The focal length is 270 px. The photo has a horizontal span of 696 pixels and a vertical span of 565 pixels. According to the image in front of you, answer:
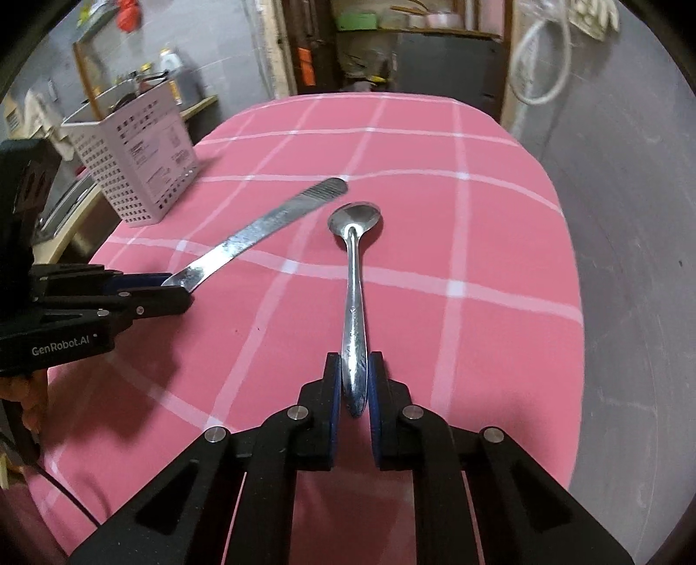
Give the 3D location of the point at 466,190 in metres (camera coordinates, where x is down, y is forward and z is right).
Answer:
(-0.080, 0.184, 0.092)

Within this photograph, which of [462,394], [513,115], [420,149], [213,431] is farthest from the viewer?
[513,115]

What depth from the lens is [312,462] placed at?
0.064m

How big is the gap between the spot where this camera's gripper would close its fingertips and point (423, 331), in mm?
40

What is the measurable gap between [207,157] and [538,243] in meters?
0.396

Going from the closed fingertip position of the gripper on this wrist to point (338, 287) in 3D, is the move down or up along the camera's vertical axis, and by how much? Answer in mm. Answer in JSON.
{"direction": "up", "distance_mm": 40}

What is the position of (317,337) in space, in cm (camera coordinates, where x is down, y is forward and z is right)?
(2.3, 14.0, -1.7)

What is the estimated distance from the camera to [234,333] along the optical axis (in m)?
0.146

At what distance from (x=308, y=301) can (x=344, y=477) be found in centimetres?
9.7

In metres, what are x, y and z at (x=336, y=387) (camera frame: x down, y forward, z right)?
(0.036, 0.096, -0.005)

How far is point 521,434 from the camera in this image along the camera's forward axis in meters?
0.095

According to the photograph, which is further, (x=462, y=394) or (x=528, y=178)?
(x=528, y=178)

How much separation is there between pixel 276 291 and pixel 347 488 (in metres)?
0.118

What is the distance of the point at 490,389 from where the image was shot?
0.111 m

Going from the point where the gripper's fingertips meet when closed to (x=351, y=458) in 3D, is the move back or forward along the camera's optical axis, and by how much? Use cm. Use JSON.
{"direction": "back", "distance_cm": 2.7}

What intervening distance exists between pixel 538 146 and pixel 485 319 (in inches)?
34.43

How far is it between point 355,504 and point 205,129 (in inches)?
42.09

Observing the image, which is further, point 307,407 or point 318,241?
point 318,241

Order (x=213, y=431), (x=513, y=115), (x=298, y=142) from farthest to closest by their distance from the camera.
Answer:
(x=513, y=115) → (x=298, y=142) → (x=213, y=431)

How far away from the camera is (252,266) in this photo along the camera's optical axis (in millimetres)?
173

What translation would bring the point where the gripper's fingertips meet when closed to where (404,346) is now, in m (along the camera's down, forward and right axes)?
(-0.010, 0.000, 0.026)

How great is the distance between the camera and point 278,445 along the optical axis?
0.205ft

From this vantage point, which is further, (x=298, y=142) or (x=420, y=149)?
(x=298, y=142)

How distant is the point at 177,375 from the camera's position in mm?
130

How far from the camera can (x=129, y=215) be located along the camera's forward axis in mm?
220

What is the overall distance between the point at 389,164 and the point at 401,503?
0.814 ft

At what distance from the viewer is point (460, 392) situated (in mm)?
113
